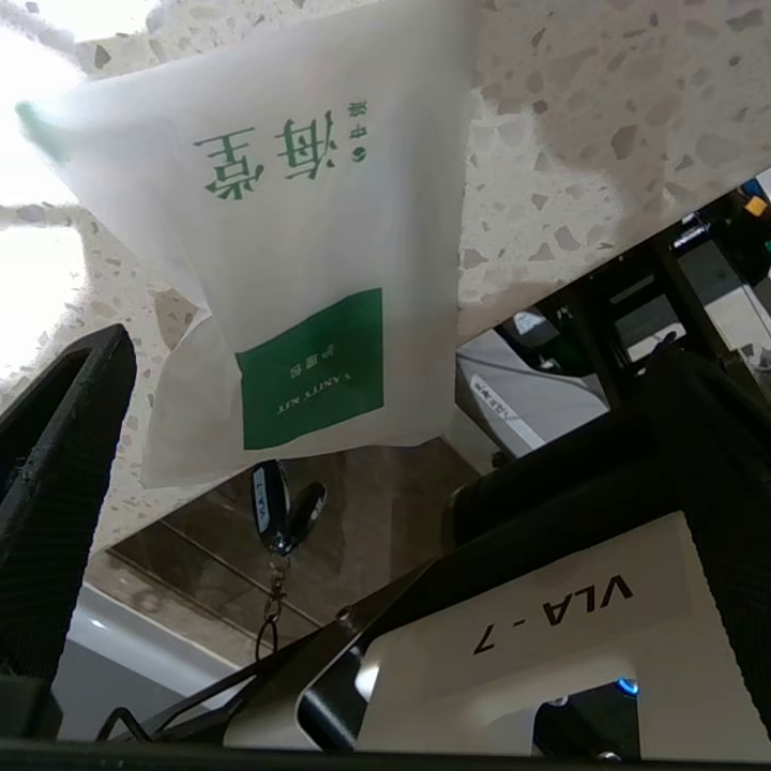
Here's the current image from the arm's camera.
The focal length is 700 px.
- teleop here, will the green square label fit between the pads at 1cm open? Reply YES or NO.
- NO
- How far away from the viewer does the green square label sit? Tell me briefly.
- Depth: 12.7cm.
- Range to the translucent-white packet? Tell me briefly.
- I'd say 10.0cm.
